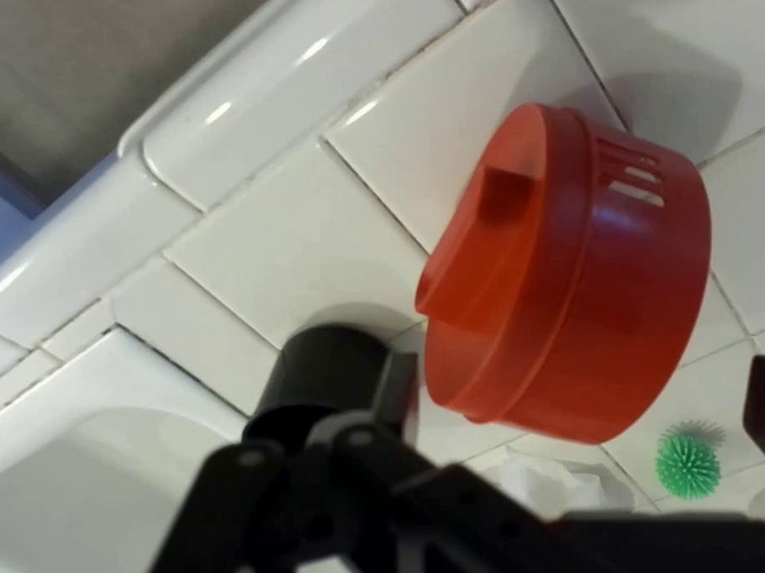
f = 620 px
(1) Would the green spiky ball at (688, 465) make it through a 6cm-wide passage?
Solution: Yes.
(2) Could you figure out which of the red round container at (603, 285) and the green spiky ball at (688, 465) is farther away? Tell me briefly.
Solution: That would be the green spiky ball.
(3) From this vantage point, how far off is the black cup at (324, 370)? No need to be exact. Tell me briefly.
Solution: Somewhere near 32cm.
